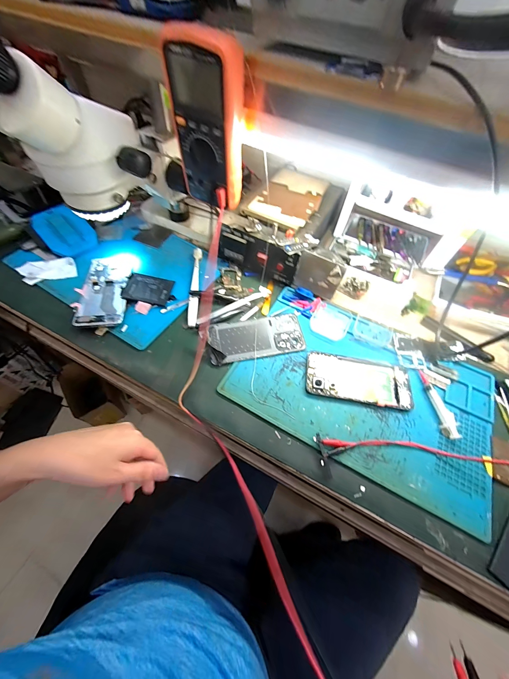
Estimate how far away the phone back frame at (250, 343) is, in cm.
43.6
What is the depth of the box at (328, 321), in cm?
46.1
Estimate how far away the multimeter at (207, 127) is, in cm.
33.8
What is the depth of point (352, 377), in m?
0.402
